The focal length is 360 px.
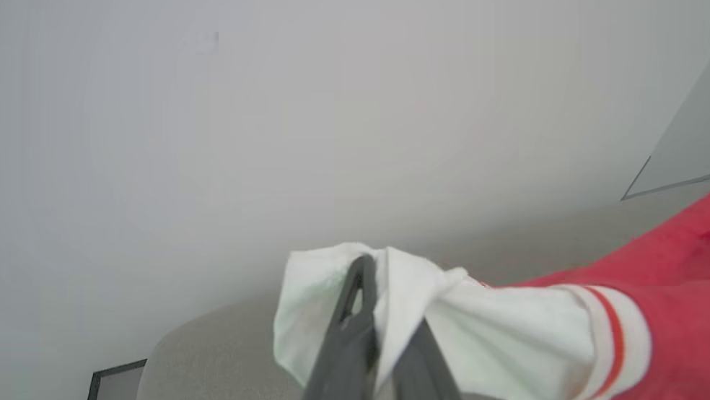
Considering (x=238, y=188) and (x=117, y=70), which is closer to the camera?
(x=117, y=70)

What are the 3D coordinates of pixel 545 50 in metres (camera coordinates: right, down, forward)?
(0.248, -0.195, 0.441)

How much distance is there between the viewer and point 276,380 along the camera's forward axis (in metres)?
0.456

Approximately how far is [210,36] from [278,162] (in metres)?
0.173

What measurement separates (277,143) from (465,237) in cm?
41.7

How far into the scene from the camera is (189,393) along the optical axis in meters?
0.463

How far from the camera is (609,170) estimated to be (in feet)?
2.063

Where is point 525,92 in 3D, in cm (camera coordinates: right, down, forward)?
(24.0, -15.1, 48.1)

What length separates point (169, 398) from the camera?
46.3 centimetres

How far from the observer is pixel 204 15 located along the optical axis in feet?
1.122

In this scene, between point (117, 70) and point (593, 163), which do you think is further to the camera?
point (593, 163)

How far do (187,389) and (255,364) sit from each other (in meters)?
0.094

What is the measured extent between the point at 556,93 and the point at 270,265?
535 mm

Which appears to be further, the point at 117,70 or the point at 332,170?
the point at 332,170

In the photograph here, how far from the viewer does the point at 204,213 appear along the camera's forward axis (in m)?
0.518

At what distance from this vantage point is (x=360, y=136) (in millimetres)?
484

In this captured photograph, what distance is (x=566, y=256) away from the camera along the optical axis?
20.43 inches
